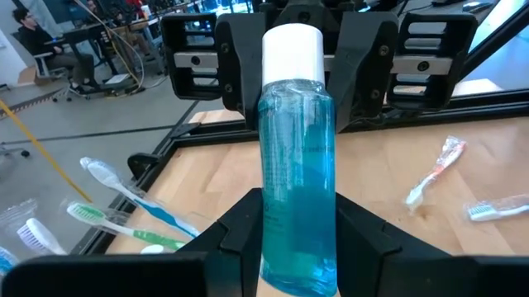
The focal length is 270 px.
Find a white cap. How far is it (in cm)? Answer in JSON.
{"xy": [293, 40], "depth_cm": 9.5}
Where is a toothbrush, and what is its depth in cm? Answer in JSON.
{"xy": [83, 211], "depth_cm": 25.1}
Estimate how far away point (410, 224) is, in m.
0.340
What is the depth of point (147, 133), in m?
2.736
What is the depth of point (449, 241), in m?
0.312
